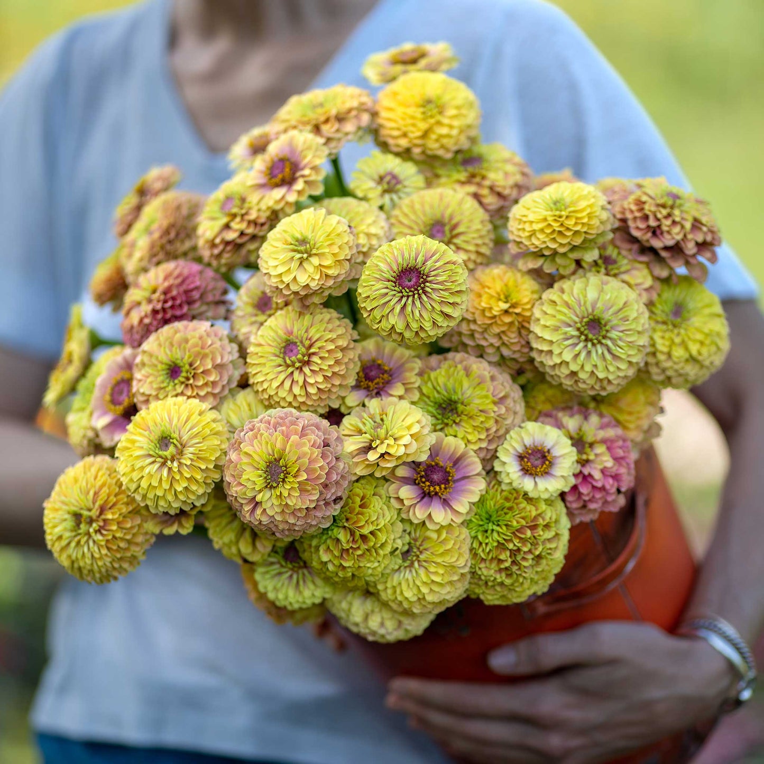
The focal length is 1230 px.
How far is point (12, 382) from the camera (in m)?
1.074
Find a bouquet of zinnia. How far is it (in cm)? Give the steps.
Position in the image: (379, 359)
Opposite edges: (63, 473), (714, 258)
Apparent size = sqrt((714 - 63)**2 + (473 - 258)**2) = 686 px
Actual size ~ 35.9 cm
Depth = focal length * actual size / apparent size = 1230 * 35.9 / 686 = 64.4 cm
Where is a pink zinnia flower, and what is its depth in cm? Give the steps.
Position in the image: (594, 461)
Opposite edges: (582, 408), (607, 510)
Apparent size = sqrt((607 - 582)**2 + (510 - 408)**2) = 105 px
Actual size ~ 5.6 cm
Depth = focal length * actual size / apparent size = 1230 * 5.6 / 105 = 65.6 cm
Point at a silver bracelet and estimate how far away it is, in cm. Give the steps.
Position in the image: (729, 651)
Opposite edges: (703, 617), (752, 695)
Apparent size = sqrt((752 - 703)**2 + (695 - 617)**2) = 92 px
Actual size ~ 6.1 cm
Depth = focal length * actual size / apparent size = 1230 * 6.1 / 92 = 81.6 cm
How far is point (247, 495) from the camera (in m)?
0.597
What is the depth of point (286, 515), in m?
0.595
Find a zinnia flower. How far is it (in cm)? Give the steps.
Position in the image: (286, 473)
Opposite edges: (281, 408), (292, 537)
Apparent size = sqrt((292 - 281)**2 + (537 - 408)**2) = 129 px
Actual size ~ 6.3 cm
Depth = focal length * actual size / apparent size = 1230 * 6.3 / 129 = 60.1 cm
